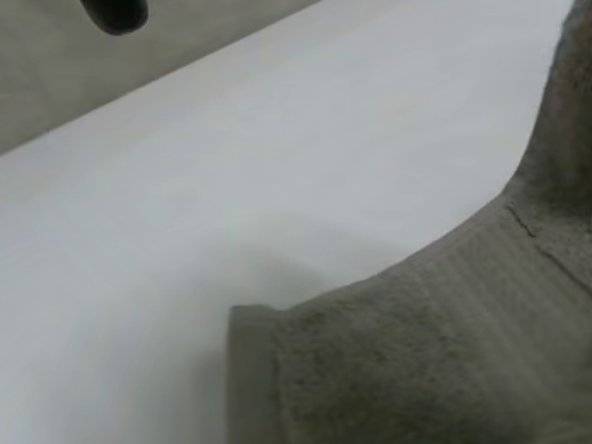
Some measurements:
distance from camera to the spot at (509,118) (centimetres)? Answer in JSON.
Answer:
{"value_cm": 29.7}
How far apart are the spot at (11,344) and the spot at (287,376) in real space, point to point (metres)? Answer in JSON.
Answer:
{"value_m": 0.137}
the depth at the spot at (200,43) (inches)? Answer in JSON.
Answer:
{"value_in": 26.5}
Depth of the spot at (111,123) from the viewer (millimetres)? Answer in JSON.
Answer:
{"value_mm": 554}
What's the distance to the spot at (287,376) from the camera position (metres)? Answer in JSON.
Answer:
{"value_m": 0.197}
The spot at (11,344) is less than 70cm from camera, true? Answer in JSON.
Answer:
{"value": true}
